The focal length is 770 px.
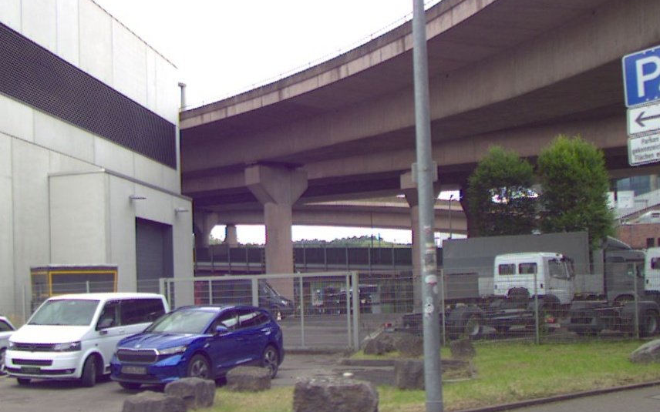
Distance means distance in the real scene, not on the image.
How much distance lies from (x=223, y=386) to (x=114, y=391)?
2101 mm

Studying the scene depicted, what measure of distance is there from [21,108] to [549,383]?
87.8 ft

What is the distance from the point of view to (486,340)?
22.3m

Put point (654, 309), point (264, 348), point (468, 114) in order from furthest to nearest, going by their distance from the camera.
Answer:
point (468, 114)
point (654, 309)
point (264, 348)

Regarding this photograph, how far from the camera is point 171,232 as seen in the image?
40.4 m

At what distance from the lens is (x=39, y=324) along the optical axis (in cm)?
1528

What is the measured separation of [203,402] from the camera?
38.2ft

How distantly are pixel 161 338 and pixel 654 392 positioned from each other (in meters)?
8.26

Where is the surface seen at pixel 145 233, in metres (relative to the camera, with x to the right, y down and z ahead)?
(-9.38, 1.33, 37.93)

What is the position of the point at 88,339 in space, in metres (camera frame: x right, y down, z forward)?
(-4.92, 2.62, 14.96)

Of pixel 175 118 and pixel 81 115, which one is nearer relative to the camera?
pixel 81 115

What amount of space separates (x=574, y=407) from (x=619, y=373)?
3056mm

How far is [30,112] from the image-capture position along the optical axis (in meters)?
31.8

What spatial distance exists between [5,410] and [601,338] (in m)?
16.3

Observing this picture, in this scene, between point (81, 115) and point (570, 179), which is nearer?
point (81, 115)

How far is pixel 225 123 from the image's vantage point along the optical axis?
5292 centimetres

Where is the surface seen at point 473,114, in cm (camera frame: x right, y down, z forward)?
(687, -429, 3983)

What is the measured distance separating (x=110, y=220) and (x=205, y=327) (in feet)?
64.2

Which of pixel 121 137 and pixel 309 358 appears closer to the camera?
pixel 309 358

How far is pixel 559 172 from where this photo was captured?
53.1m

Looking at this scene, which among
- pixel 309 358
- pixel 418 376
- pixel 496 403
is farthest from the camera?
pixel 309 358

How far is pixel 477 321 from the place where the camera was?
25.6m

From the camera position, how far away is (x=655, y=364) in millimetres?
12169
